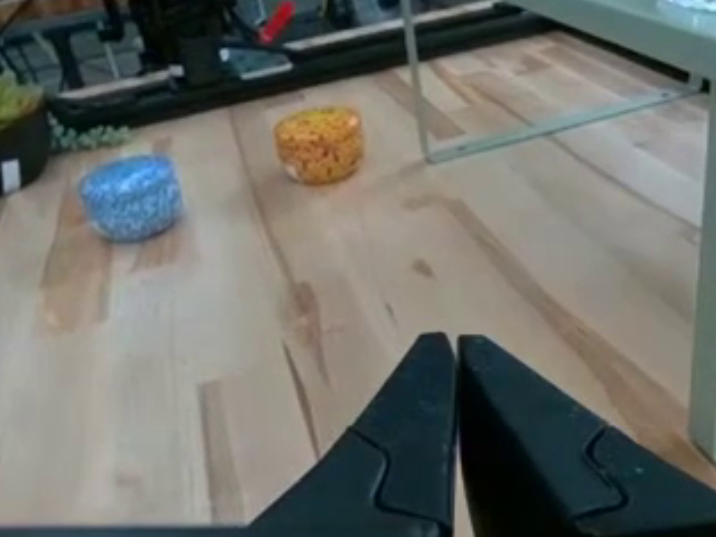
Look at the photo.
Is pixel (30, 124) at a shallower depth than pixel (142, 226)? no
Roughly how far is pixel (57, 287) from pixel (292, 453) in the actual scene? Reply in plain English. 22.7 cm
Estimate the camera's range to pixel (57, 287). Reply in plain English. Pixel (57, 287) sits about 45.6 cm away.
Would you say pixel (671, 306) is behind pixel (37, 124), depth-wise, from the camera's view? no
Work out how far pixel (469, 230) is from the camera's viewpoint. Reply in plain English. 43.3 cm, roughly.
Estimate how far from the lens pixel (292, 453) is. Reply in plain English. Looks like 30.2 cm.
